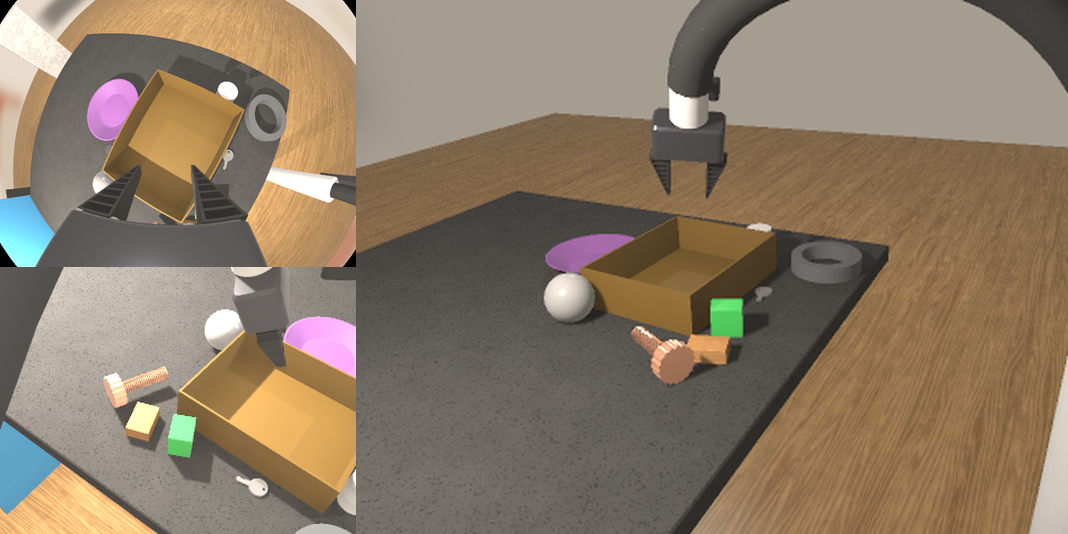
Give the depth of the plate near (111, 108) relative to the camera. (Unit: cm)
30.4
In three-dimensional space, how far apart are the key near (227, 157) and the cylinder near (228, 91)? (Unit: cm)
13.5
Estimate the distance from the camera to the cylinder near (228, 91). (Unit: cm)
22.4
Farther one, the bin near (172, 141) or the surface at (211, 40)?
surface at (211, 40)
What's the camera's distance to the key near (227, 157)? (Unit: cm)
25.7
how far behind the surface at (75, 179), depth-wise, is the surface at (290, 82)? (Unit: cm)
73.2
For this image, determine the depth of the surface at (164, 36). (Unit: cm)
128.0
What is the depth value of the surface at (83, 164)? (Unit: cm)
30.0
